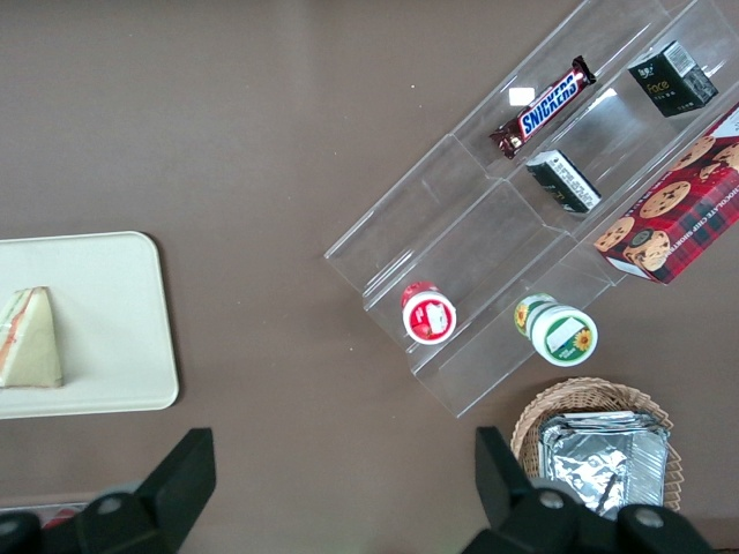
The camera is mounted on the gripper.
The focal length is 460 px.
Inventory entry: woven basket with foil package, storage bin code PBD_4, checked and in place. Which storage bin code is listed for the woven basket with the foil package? The storage bin code listed is PBD_4.
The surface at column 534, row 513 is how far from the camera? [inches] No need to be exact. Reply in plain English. Around 4 in.
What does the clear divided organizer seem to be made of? Transparent plastic
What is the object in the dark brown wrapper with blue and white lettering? A Snickers bar
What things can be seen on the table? Clear organizer, snacks, small boxes, white-capped containers, tray, sandwich, basket, foil package
